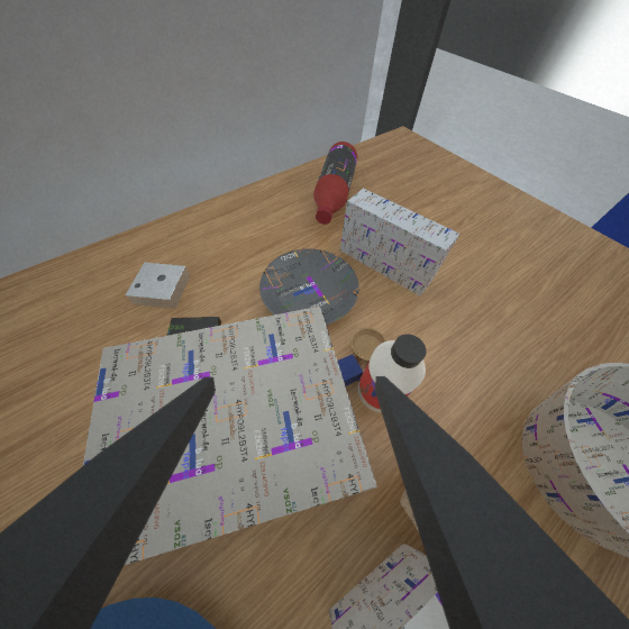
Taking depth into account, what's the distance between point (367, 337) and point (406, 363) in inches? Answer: 6
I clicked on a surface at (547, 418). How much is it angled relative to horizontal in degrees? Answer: 80
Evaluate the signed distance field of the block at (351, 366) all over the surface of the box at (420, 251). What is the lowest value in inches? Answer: 7
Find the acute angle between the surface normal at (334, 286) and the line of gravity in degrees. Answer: 0
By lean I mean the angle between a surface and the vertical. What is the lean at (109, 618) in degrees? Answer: 63
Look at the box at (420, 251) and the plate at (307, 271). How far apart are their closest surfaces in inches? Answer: 1
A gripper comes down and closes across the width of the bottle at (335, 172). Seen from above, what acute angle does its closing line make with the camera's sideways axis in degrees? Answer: 10
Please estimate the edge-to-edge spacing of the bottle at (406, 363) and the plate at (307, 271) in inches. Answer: 3
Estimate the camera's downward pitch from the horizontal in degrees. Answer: 57
